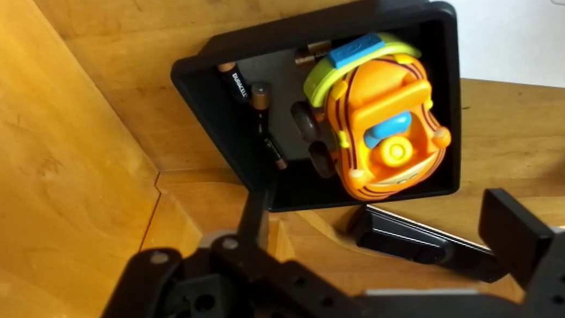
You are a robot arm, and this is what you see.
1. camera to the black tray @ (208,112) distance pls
27.8 cm.
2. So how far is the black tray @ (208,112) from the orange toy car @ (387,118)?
12.4 cm.
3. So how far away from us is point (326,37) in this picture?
21.4 cm.
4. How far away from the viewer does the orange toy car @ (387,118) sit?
22.1 cm.
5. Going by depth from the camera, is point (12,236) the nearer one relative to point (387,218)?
Yep.
